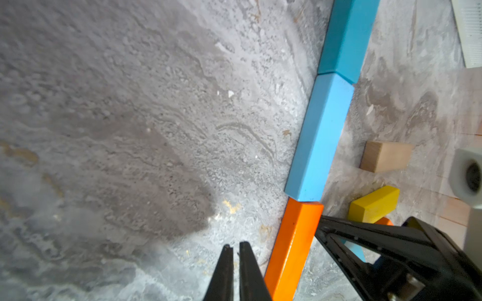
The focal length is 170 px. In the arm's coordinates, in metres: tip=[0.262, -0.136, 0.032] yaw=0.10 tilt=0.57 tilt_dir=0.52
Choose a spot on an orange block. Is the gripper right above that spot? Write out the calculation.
Orange block: at (294, 247)
Where the gripper would land: (222, 229)
Gap right in the picture ≈ 0.056 m
Gap up in the picture ≈ -0.027 m
Picture right, in the arm's axes = (cos(yaw), sin(yaw)) = (cos(0.10), sin(0.10)) = (0.995, 0.100)
Picture up, in the arm's axes = (-sin(yaw), cos(yaw)) = (-0.100, 0.995)
Move = gap right * picture right + gap up * picture up = 0.056 * (0.995, 0.100) + (-0.027) * (-0.100, 0.995) = (0.058, -0.021) m
Target = tip + move = (0.262, -0.136) + (0.058, -0.021) = (0.320, -0.157) m
Distance to move = sqrt(0.058^2 + (-0.021)^2) = 0.062 m
Lined up (within 0.02 m)? 0.062 >= 0.02, so no
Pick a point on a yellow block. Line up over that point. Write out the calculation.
Yellow block: at (374, 204)
Where the gripper would land: (222, 229)
Gap right in the picture ≈ 0.183 m
Gap up in the picture ≈ -0.027 m (as if seen from straight overhead; perspective puts the point's pixel above the landing spot)
Picture right, in the arm's axes = (cos(yaw), sin(yaw)) = (cos(0.10), sin(0.10)) = (0.995, 0.100)
Picture up, in the arm's axes = (-sin(yaw), cos(yaw)) = (-0.100, 0.995)
Move = gap right * picture right + gap up * picture up = 0.183 * (0.995, 0.100) + (-0.027) * (-0.100, 0.995) = (0.185, -0.009) m
Target = tip + move = (0.262, -0.136) + (0.185, -0.009) = (0.447, -0.145) m
Distance to move = sqrt(0.185^2 + (-0.009)^2) = 0.185 m
Lined up already (within 0.02 m)? 0.185 >= 0.02, so no
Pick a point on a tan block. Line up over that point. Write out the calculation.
Tan block: at (386, 156)
Where the gripper would land: (222, 229)
Gap right in the picture ≈ 0.183 m
Gap up in the picture ≈ 0.027 m
Picture right, in the arm's axes = (cos(yaw), sin(yaw)) = (cos(0.10), sin(0.10)) = (0.995, 0.100)
Picture up, in the arm's axes = (-sin(yaw), cos(yaw)) = (-0.100, 0.995)
Move = gap right * picture right + gap up * picture up = 0.183 * (0.995, 0.100) + 0.027 * (-0.100, 0.995) = (0.179, 0.045) m
Target = tip + move = (0.262, -0.136) + (0.179, 0.045) = (0.441, -0.091) m
Distance to move = sqrt(0.179^2 + 0.045^2) = 0.185 m
Lined up already (within 0.02 m)? 0.185 >= 0.02, so no
